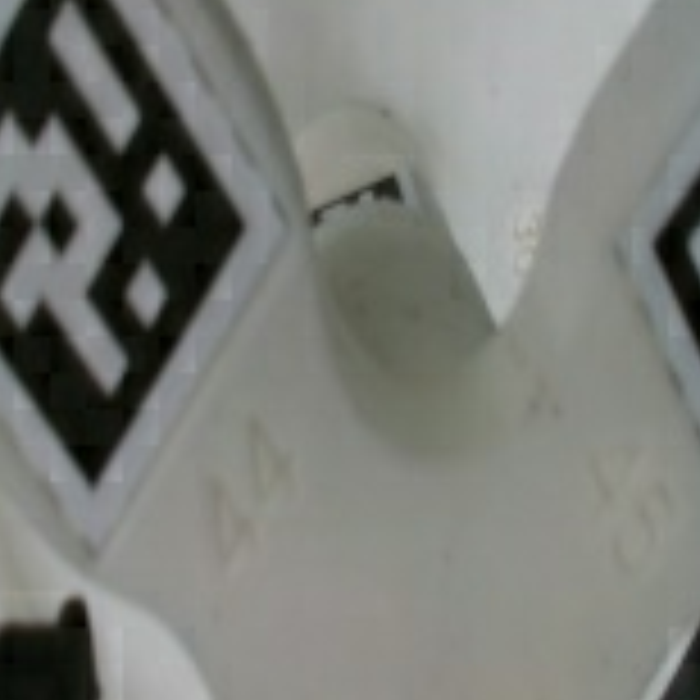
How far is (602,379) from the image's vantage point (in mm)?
72

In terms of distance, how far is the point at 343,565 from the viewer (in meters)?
0.075

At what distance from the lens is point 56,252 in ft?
0.218

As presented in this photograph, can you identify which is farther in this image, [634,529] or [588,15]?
[588,15]

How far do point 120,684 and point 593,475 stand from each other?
15.1 cm

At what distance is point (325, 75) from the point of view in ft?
0.547

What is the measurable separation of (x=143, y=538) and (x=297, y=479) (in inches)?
0.62

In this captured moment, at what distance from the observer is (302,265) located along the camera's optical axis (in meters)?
0.068

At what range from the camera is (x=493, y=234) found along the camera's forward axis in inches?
6.94

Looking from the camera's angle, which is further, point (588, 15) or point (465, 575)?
point (588, 15)

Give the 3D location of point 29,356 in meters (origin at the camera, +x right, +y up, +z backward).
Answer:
(-0.030, 0.000, -0.068)

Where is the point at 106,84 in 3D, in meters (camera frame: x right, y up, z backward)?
(-0.022, 0.013, -0.064)

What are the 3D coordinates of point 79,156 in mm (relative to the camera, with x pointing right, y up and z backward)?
(-25, 10, -65)

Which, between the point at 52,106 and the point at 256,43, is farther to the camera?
the point at 256,43

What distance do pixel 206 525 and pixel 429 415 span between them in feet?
0.076

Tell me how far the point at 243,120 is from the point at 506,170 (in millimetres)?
119

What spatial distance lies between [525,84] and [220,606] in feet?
0.398

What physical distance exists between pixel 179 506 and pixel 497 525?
0.106ft

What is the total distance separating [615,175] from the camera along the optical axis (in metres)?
0.069

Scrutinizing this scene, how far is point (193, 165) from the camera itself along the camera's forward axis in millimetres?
66

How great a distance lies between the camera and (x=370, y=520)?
7.4cm
